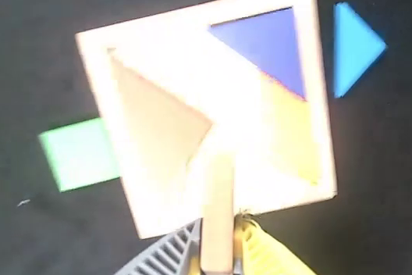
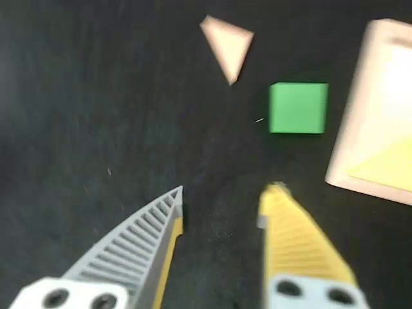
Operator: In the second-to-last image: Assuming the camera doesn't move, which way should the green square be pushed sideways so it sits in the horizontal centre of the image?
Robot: right
